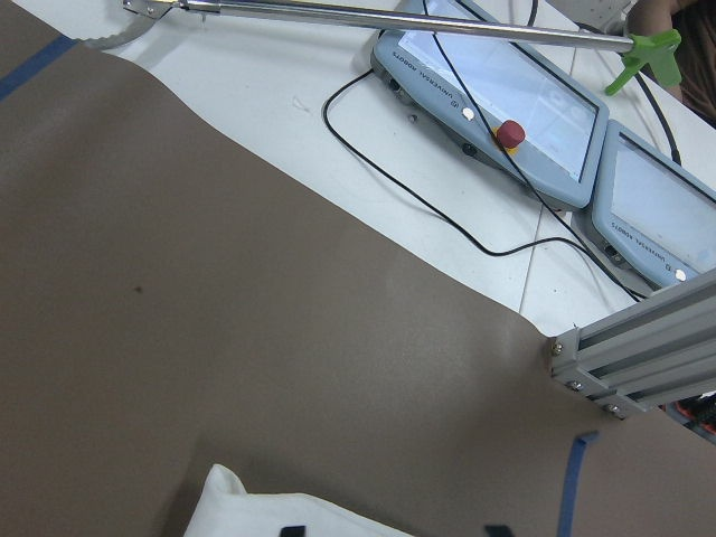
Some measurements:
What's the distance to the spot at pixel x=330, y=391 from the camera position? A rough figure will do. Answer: 0.28 m.
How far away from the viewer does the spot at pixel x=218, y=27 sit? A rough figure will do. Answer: 0.52 m.
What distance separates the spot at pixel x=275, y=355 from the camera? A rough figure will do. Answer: 0.28 m.
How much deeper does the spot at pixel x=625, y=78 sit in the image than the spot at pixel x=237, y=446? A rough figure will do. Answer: 0.49 m.
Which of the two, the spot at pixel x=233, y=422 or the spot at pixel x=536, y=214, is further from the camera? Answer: The spot at pixel x=536, y=214.
